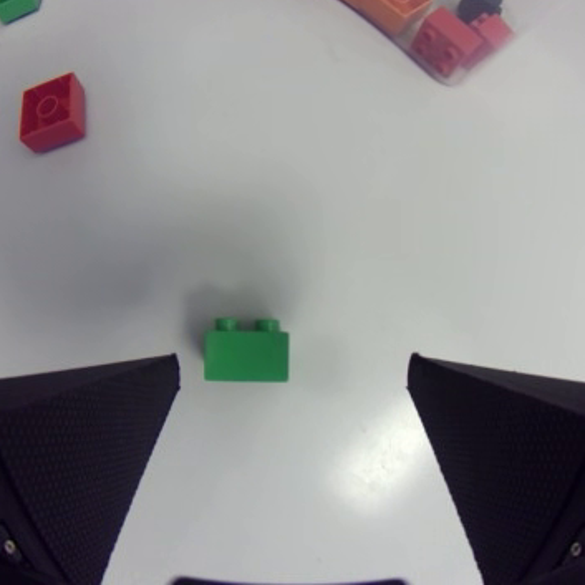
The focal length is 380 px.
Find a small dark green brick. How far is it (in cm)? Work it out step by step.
Location: (244, 348)
Endpoints: (203, 349), (289, 349)
Apparent size = 289 - 203 = 86 px
Real size ~ 3.2 cm
Distance from the camera = focal length * real size / apparent size = 380 * 3.2 / 86 = 14.1 cm
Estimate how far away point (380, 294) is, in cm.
17.8
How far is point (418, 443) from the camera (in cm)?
17.1
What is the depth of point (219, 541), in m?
0.151
